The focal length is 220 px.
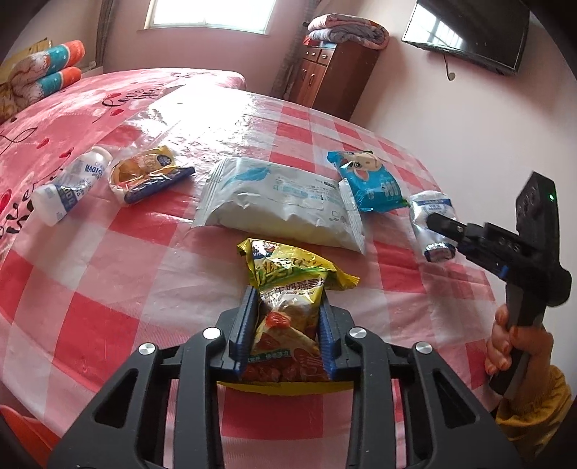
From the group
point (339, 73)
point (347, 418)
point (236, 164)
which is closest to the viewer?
point (347, 418)

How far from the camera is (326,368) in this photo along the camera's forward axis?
0.238 feet

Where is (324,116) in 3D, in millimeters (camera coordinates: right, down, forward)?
(87, -265, 436)

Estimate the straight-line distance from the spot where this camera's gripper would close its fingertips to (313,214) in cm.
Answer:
6.8

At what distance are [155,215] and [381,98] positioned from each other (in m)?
1.409

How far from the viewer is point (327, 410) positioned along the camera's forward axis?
9.8cm

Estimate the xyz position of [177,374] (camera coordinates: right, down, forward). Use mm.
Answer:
(-40, 51, 62)

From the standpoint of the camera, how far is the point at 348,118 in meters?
1.431

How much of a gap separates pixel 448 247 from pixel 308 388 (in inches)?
7.10

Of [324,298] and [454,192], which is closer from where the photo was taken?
[324,298]

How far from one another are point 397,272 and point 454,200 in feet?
2.306

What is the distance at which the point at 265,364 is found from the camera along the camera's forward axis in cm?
8.8

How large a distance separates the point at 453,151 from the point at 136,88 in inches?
51.41

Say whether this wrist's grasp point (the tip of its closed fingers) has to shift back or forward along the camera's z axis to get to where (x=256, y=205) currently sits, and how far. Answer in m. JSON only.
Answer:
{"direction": "forward", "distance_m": 0.026}

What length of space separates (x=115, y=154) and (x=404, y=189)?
402 mm

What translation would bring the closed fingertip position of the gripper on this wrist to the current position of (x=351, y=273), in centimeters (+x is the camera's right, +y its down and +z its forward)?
(5.3, -0.4, 4.0)

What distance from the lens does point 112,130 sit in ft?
0.682

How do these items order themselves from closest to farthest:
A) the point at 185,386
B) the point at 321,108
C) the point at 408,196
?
the point at 185,386 < the point at 408,196 < the point at 321,108

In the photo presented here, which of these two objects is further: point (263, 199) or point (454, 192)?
point (454, 192)

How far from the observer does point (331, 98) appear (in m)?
1.297

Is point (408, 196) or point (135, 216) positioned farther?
point (408, 196)

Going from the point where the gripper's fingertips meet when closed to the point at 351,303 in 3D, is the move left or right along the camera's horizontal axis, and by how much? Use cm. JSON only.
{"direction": "right", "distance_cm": 4.9}

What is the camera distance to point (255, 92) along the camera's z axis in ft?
6.890

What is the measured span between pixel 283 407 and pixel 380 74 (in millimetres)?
1594

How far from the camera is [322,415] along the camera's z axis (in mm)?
95

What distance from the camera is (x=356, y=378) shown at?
65 mm

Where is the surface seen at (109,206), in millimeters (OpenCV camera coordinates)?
(-147, -24, 141)
